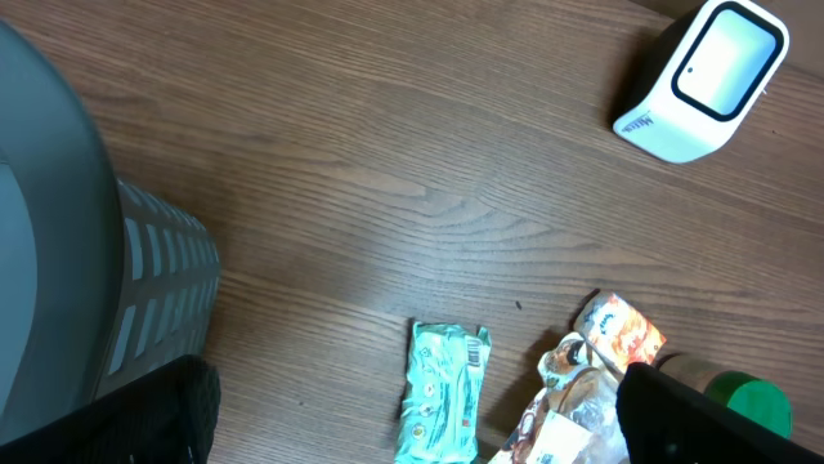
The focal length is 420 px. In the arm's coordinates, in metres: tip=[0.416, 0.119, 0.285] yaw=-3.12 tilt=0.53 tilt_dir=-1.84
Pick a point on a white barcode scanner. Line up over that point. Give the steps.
White barcode scanner: pixel (719, 52)
Where the gripper would land: (358, 286)
Gap right in the image ≈ 0.302 m
Gap up in the image ≈ 0.208 m
Image right, in the arm's axes = (cos(yaw), sin(yaw)) = (cos(-3.12), sin(-3.12)) = (-1.000, -0.022)
Image up, in the arm's axes = (-sin(yaw), cos(yaw)) = (0.022, -1.000)
Move = gap right × image right + gap up × image up = 0.302 × (-1.000, -0.022) + 0.208 × (0.022, -1.000) = (-0.297, -0.215) m
Target = tip + move = (0.416, 0.119) + (-0.297, -0.215) = (0.119, -0.096) m
Distance to move = √((-0.297)² + (-0.215)²) = 0.367 m
Lined up before moving (within 0.02 m)? 0.367 ≥ 0.02, so no
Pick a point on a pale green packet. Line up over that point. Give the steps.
Pale green packet: pixel (447, 352)
Where the gripper would land: (358, 286)
Gap right in the image ≈ 0.078 m
Gap up in the image ≈ -0.057 m
Image right, in the arm's axes = (cos(yaw), sin(yaw)) = (cos(-3.12), sin(-3.12)) = (-1.000, -0.022)
Image up, in the arm's axes = (-sin(yaw), cos(yaw)) = (0.022, -1.000)
Move = gap right × image right + gap up × image up = 0.078 × (-1.000, -0.022) + (-0.057) × (0.022, -1.000) = (-0.079, 0.055) m
Target = tip + move = (0.416, 0.119) + (-0.079, 0.055) = (0.337, 0.174) m
Distance to move = √((-0.079)² + 0.055²) = 0.096 m
Lined up before moving (within 0.02 m)? 0.096 ≥ 0.02, so no
